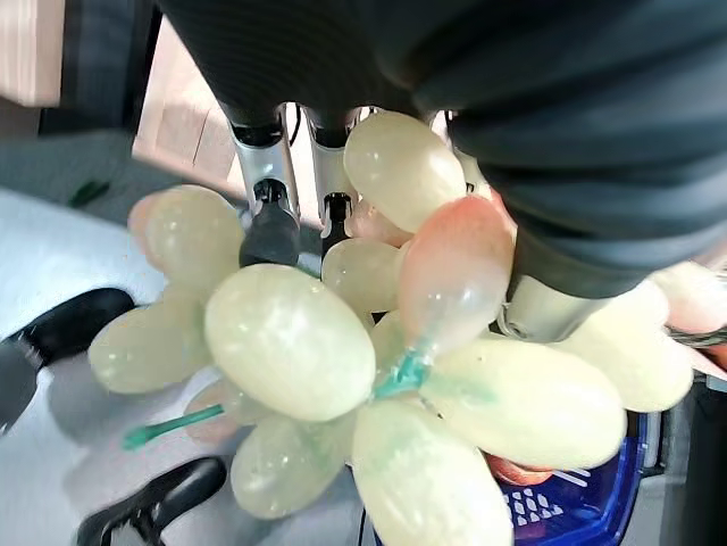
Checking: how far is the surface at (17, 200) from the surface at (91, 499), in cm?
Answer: 45.2 centimetres
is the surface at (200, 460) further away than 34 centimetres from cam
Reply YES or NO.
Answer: YES
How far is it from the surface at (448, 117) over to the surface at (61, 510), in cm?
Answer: 74.7 centimetres
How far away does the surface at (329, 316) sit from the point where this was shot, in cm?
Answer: 7.9 centimetres
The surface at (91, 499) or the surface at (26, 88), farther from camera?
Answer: the surface at (91, 499)
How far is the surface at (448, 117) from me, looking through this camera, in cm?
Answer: 6.3 centimetres
